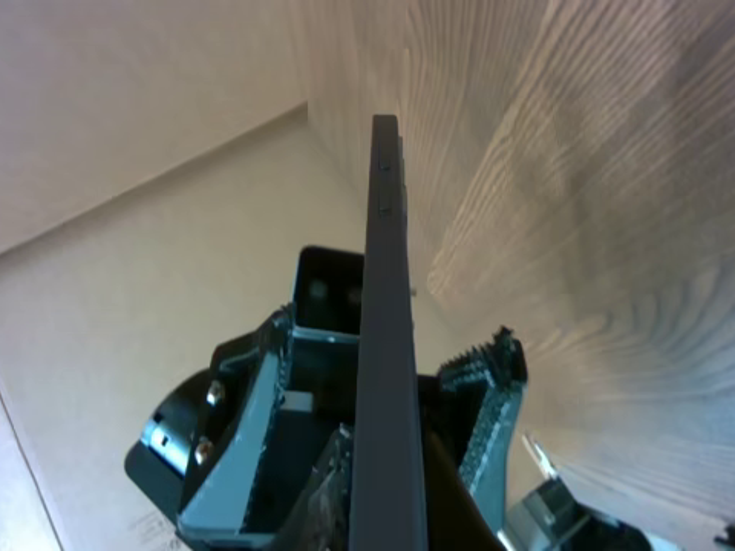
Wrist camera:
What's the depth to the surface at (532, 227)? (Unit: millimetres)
approx. 412 mm
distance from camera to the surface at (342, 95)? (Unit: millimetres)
approx. 674 mm
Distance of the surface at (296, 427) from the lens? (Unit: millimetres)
approx. 200 mm
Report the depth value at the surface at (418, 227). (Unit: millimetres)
approx. 702 mm
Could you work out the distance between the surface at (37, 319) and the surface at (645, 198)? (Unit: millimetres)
approx. 919 mm
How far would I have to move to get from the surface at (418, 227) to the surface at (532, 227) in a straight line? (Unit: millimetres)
approx. 298 mm
